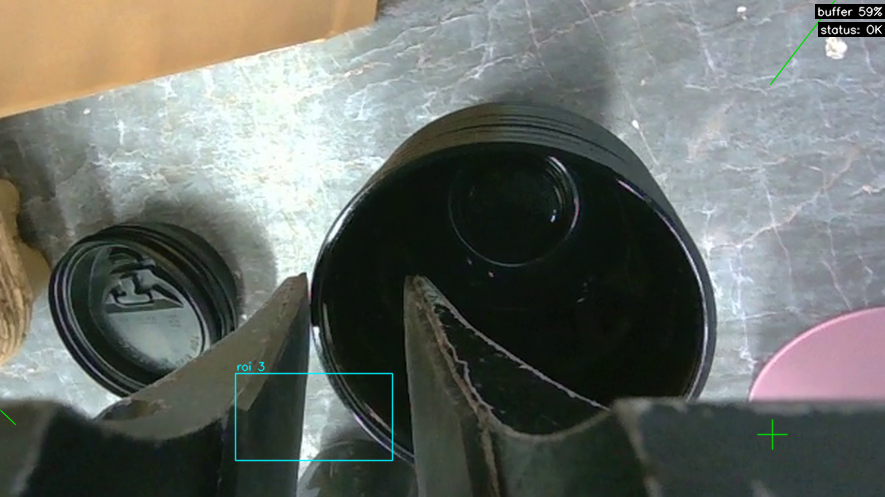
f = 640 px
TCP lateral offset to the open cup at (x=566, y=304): 6cm right
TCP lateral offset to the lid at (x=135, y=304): 11cm left
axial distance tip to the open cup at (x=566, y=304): 2cm
